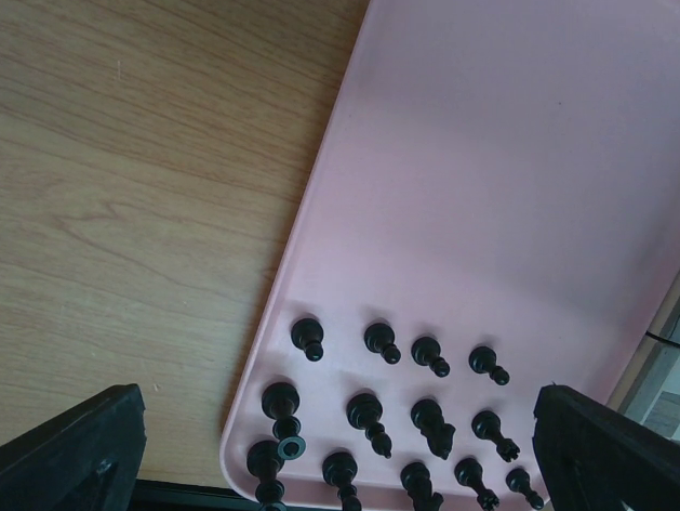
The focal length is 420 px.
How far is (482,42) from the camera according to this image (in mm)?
188

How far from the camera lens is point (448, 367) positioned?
0.211 meters

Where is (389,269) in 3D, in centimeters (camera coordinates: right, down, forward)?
(2.4, 0.7, 20.8)

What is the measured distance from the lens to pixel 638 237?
0.794 feet

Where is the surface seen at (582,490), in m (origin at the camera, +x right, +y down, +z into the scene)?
(0.046, 0.045, 0.080)

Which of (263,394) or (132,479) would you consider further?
(263,394)

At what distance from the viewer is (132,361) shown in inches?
7.52

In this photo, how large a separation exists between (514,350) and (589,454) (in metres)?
0.177

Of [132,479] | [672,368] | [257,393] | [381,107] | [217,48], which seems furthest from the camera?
[672,368]

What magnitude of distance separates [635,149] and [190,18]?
22.6cm

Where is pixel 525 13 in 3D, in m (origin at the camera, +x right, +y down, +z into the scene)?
(0.084, -0.109, 0.190)

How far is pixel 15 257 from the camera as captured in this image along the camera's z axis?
0.548 feet

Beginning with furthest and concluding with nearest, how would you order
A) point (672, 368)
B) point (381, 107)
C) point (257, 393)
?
point (672, 368)
point (257, 393)
point (381, 107)

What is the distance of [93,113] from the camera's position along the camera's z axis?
0.160 meters

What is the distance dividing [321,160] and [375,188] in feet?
0.100

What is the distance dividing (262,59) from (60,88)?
3.00 inches

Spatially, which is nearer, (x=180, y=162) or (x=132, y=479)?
(x=132, y=479)

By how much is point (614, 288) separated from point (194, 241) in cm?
23.6

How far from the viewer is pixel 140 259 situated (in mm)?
180

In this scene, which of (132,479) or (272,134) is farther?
(272,134)

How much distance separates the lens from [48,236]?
0.168 metres

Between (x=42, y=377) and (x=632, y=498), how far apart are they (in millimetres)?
212

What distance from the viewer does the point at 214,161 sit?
177 mm
